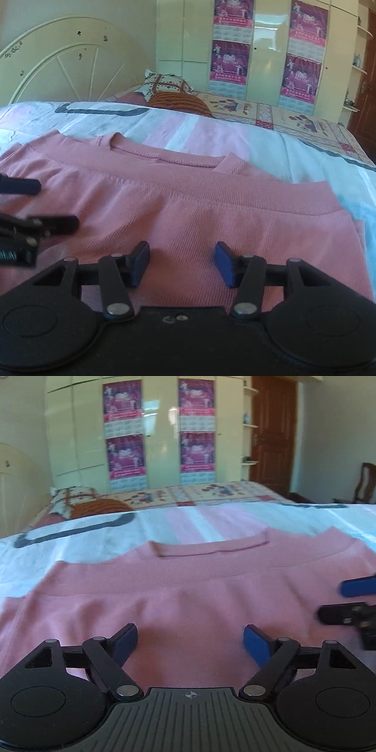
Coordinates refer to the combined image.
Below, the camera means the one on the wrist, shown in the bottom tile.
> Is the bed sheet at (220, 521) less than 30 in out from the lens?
Yep.
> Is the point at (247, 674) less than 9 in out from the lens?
Yep.
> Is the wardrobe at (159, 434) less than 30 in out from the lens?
Nope.
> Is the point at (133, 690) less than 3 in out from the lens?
Yep.
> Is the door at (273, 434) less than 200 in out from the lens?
Yep.
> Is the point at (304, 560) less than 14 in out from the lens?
Yep.
